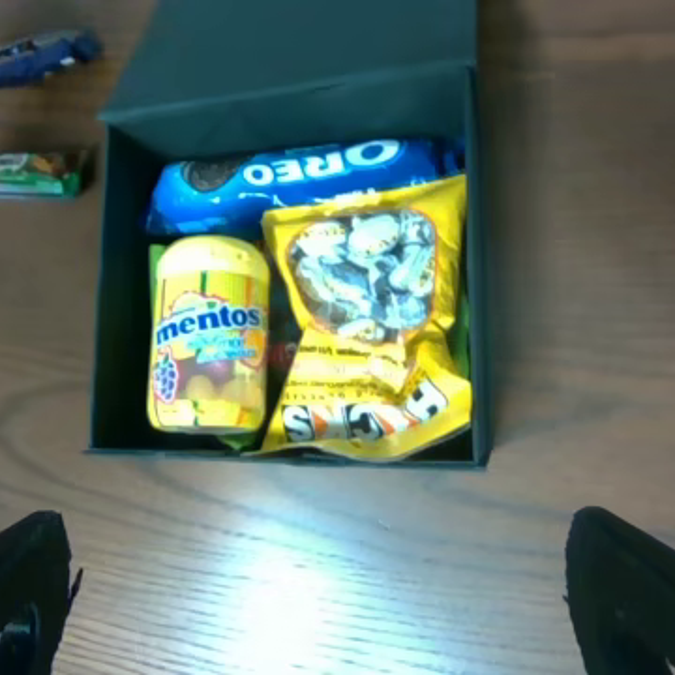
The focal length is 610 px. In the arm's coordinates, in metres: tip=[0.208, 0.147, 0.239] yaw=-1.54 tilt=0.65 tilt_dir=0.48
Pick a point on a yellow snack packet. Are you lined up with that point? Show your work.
Yellow snack packet: at (375, 402)
Where the gripper would land if it went straight down: (437, 476)
Gap right in the picture ≈ -0.030 m
Gap up in the picture ≈ 0.032 m
Picture right, in the arm's axes = (cos(yaw), sin(yaw)) = (cos(-1.54), sin(-1.54)) = (0.031, -1.000)
Picture up, in the arm's axes = (-sin(yaw), cos(yaw)) = (1.000, 0.031)
Move = gap right · picture right + gap up · picture up = -0.030 · (0.031, -1.000) + 0.032 · (1.000, 0.031) = (0.031, 0.031) m
Target = tip + move = (0.208, 0.147) + (0.031, 0.031) = (0.239, 0.178) m
Distance to move = √(0.031² + 0.031²) = 0.044 m
Lined up (within 0.02 m)? 0.044 ≥ 0.02, so no
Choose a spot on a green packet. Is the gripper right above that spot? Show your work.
Green packet: at (12, 175)
Where the gripper would land if it went straight down: (437, 476)
Gap right in the picture ≈ -0.291 m
Gap up in the picture ≈ 0.191 m
Picture right, in the arm's axes = (cos(yaw), sin(yaw)) = (cos(-1.54), sin(-1.54)) = (0.031, -1.000)
Picture up, in the arm's axes = (-sin(yaw), cos(yaw)) = (1.000, 0.031)
Move = gap right · picture right + gap up · picture up = -0.291 · (0.031, -1.000) + 0.191 · (1.000, 0.031) = (0.182, 0.297) m
Target = tip + move = (0.208, 0.147) + (0.182, 0.297) = (0.390, 0.444) m
Distance to move = √(0.182² + 0.297²) = 0.348 m
Lined up (within 0.02 m)? 0.348 ≥ 0.02, so no
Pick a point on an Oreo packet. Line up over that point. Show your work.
Oreo packet: at (212, 195)
Where the gripper would land if it went straight down: (437, 476)
Gap right in the picture ≈ -0.125 m
Gap up in the picture ≈ 0.149 m
Picture right, in the arm's axes = (cos(yaw), sin(yaw)) = (cos(-1.54), sin(-1.54)) = (0.031, -1.000)
Picture up, in the arm's axes = (-sin(yaw), cos(yaw)) = (1.000, 0.031)
Move = gap right · picture right + gap up · picture up = -0.125 · (0.031, -1.000) + 0.149 · (1.000, 0.031) = (0.145, 0.130) m
Target = tip + move = (0.208, 0.147) + (0.145, 0.130) = (0.353, 0.277) m
Distance to move = √(0.145² + 0.130²) = 0.195 m
Lined up to begin with (within 0.02 m)? 0.195 ≥ 0.02, so no
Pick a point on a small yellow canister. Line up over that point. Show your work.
Small yellow canister: at (212, 270)
Where the gripper would land if it went straight down: (437, 476)
Gap right in the picture ≈ -0.102 m
Gap up in the picture ≈ 0.094 m
Picture right, in the arm's axes = (cos(yaw), sin(yaw)) = (cos(-1.54), sin(-1.54)) = (0.031, -1.000)
Picture up, in the arm's axes = (-sin(yaw), cos(yaw)) = (1.000, 0.031)
Move = gap right · picture right + gap up · picture up = -0.102 · (0.031, -1.000) + 0.094 · (1.000, 0.031) = (0.091, 0.105) m
Target = tip + move = (0.208, 0.147) + (0.091, 0.105) = (0.299, 0.252) m
Distance to move = √(0.091² + 0.105²) = 0.139 m
Lined up to begin with (within 0.02 m)? 0.139 ≥ 0.02, so no
